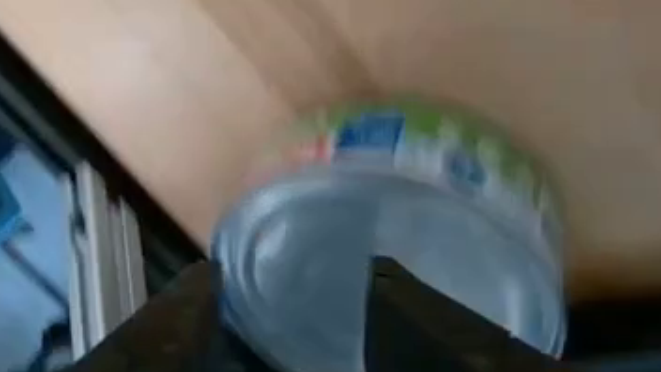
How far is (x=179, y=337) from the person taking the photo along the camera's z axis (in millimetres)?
71

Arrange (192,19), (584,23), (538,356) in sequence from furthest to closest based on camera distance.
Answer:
1. (192,19)
2. (584,23)
3. (538,356)

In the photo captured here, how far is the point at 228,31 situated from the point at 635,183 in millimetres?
105

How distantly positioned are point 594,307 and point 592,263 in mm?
15

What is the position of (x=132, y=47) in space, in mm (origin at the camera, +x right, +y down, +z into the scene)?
(-57, -40, 170)

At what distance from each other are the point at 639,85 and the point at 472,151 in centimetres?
3.6

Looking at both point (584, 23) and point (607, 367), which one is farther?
point (607, 367)

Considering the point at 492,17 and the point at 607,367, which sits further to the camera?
the point at 607,367

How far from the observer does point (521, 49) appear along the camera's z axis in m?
0.142

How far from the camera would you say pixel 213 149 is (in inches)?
7.33

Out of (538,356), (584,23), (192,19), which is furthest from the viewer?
(192,19)

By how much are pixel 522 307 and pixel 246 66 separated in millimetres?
91

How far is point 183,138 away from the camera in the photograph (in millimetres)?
187

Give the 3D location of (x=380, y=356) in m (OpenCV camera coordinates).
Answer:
(0.008, 0.028, 0.104)

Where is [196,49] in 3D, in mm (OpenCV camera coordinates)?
(-37, -38, 165)

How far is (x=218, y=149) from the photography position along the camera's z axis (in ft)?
0.607

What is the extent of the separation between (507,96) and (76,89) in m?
0.128

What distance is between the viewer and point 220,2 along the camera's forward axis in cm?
15.4

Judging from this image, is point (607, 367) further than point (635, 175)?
Yes

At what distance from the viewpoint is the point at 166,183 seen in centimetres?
20.2

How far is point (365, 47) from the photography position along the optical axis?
151 mm

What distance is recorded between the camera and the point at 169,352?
0.067 meters

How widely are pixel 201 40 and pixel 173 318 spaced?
105 mm
